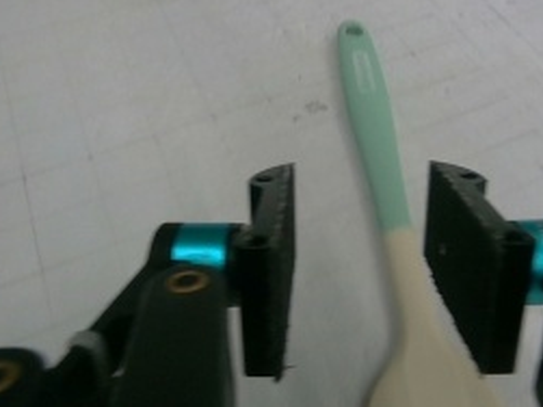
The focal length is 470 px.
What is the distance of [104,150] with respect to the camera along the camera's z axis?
0.604 ft

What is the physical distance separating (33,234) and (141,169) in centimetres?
4.2

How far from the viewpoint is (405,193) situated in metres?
0.171

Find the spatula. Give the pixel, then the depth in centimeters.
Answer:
[375,143], 18.2 centimeters

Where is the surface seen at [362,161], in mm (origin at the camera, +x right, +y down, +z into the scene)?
(35, -16, 179)

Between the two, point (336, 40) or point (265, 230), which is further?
point (336, 40)

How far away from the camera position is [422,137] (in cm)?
18.4

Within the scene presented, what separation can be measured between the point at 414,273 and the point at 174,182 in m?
0.091

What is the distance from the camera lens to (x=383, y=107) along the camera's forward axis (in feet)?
0.628

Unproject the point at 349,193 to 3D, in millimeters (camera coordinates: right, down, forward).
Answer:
(29, -4, 172)

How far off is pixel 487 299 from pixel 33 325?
0.134m

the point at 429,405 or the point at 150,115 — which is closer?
the point at 429,405

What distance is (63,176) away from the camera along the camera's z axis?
0.178 meters

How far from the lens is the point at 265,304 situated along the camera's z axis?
0.070 m

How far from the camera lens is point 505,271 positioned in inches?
2.70

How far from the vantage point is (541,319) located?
5.56 inches

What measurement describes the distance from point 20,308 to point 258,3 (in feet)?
0.543

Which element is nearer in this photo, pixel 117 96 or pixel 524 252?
pixel 524 252
